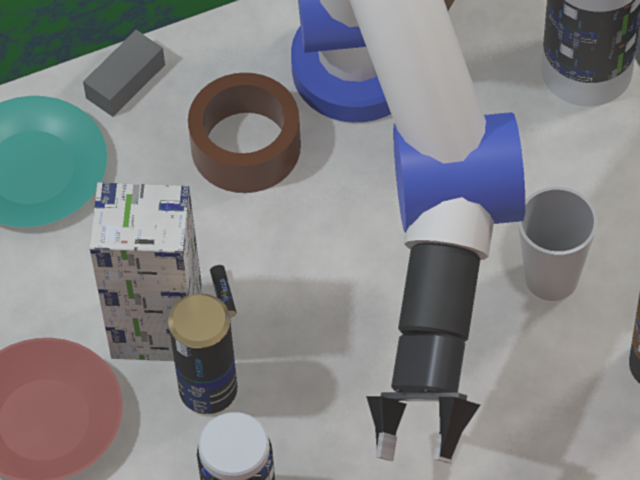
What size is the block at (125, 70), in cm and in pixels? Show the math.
Actual size ≈ 8.3 cm
Edge pixels: (94, 103), (154, 42)
Size in pixels = √((154 − 94)² + (103 − 42)²) = 86 px
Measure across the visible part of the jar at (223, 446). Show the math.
Actual size ≈ 6.1 cm
Edge pixels: (198, 446), (271, 446)
Size in pixels = 271 − 198 = 73 px
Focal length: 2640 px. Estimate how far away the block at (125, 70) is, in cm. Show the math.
Distance = focal length × actual size ÷ size in pixels = 2640 × 8.3 ÷ 86 = 254.8 cm
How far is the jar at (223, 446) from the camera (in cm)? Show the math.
Distance = focal length × actual size ÷ size in pixels = 2640 × 6.1 ÷ 73 = 220.6 cm
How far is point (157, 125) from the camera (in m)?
2.522
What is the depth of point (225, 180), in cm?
246.7
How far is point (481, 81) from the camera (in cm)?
253.9
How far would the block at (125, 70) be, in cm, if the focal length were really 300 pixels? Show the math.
Distance = focal length × actual size ÷ size in pixels = 300 × 8.3 ÷ 86 = 29.0 cm
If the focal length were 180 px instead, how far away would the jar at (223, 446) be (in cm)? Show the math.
Distance = focal length × actual size ÷ size in pixels = 180 × 6.1 ÷ 73 = 15.0 cm
